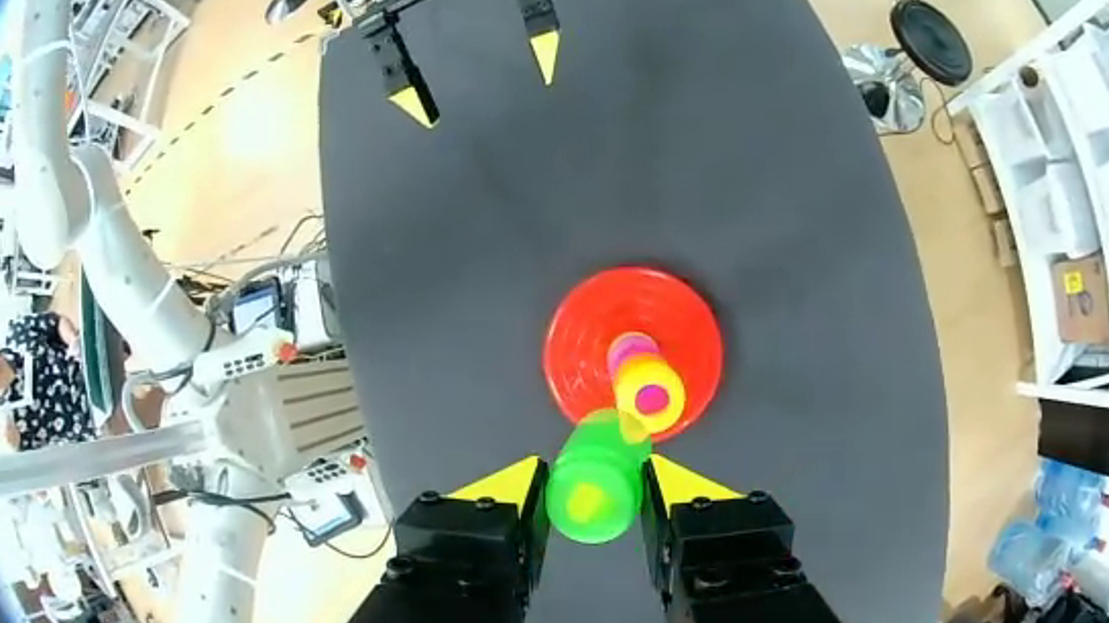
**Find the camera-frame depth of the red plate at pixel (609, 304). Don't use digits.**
Forty centimetres

